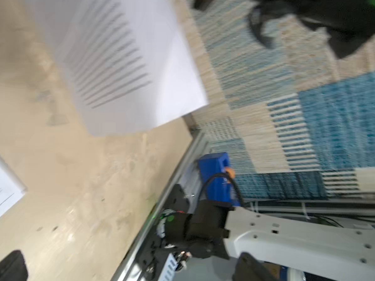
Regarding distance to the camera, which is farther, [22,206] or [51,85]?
[51,85]

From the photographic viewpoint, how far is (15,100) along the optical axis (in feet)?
0.79

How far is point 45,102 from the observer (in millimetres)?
277

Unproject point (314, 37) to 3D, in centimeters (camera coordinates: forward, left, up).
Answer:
(47.4, -22.9, 18.3)

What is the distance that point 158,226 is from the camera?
43.0 centimetres

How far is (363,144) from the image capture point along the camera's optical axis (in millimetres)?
567

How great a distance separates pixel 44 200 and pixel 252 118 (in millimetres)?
515

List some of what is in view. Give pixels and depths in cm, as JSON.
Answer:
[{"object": "blue box", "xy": [217, 189], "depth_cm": 60.1}]

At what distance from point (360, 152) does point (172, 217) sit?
0.45 metres

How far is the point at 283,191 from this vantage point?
0.71 meters

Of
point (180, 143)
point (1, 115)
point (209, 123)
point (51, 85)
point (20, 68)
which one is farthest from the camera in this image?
point (209, 123)

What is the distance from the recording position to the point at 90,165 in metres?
0.33

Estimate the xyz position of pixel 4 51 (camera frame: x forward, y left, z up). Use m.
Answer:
(0.238, 0.248, 0.115)

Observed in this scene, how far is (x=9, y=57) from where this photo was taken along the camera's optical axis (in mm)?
243

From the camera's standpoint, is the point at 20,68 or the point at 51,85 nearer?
the point at 20,68

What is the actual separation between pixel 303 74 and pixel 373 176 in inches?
11.24

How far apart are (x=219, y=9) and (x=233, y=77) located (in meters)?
0.14

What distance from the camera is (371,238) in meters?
0.32
